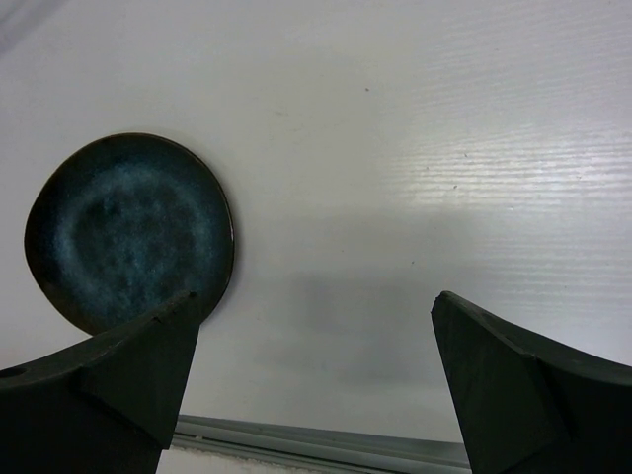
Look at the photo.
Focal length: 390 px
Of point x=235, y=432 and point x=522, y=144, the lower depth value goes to point x=522, y=144.
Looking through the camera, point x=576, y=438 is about 7 centimetres away.
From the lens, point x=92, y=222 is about 32 centimetres away.
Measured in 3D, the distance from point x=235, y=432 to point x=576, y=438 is 29 centimetres.
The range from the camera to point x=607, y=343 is 22 centimetres.
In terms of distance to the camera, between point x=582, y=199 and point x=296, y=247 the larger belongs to point x=296, y=247.
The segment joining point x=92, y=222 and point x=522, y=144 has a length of 33 centimetres.
